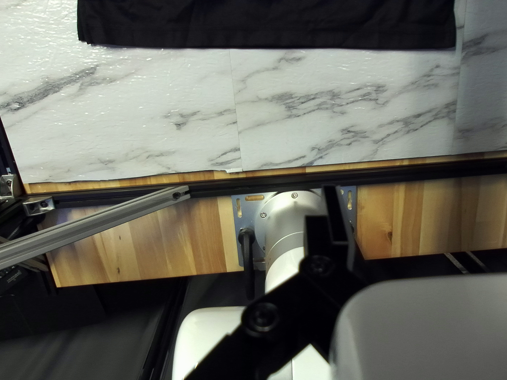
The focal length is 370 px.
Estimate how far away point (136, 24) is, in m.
0.456
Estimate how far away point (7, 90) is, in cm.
47.5
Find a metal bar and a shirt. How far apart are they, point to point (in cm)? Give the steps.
Metal bar: pixel (79, 232), depth ≈ 42.6 cm
Shirt: pixel (269, 25), depth ≈ 46.8 cm
Gap in the image plane ≈ 33.6 cm
Depth gap = 46.8 - 42.6 = 4.2 cm
Straight-line distance = sqrt(gap in the image plane^2 + depth gap^2) = sqrt(33.6^2 + 4.2^2) = 33.9 cm
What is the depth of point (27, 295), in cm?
78.7
